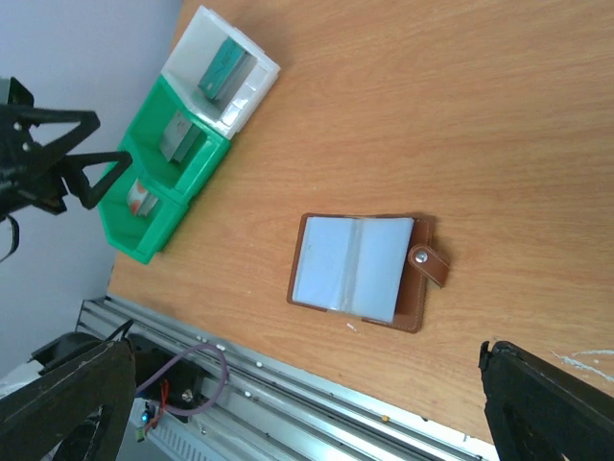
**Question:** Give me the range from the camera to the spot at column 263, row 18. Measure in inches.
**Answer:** In this image, the depth of the spot at column 263, row 18 is roughly 23.1 in.

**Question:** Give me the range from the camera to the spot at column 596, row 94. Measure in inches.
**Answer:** In this image, the depth of the spot at column 596, row 94 is roughly 11.3 in.

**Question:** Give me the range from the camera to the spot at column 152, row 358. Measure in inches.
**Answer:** In this image, the depth of the spot at column 152, row 358 is roughly 20.4 in.

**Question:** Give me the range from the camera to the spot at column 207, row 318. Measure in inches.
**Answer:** In this image, the depth of the spot at column 207, row 318 is roughly 20.2 in.

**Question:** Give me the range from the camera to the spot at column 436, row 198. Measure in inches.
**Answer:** In this image, the depth of the spot at column 436, row 198 is roughly 13.7 in.

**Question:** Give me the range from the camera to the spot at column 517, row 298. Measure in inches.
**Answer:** In this image, the depth of the spot at column 517, row 298 is roughly 11.4 in.

